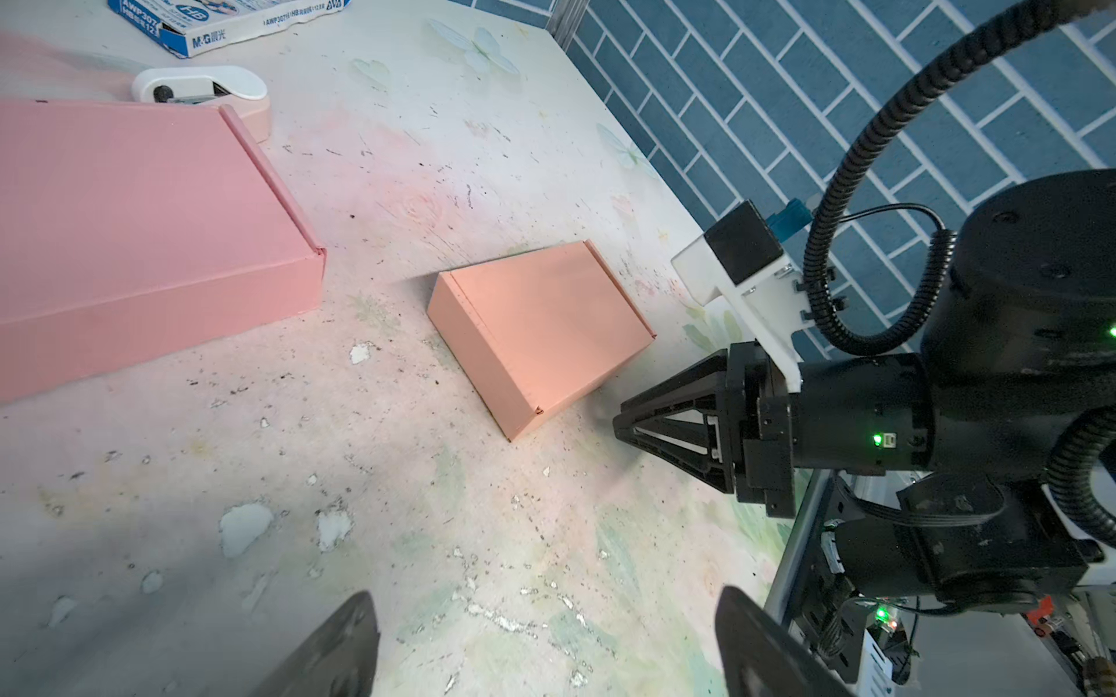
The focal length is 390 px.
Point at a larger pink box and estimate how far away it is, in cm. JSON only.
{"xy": [132, 223], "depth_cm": 16.9}
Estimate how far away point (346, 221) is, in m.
0.277
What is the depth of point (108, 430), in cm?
16.8
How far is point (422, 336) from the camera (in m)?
0.266
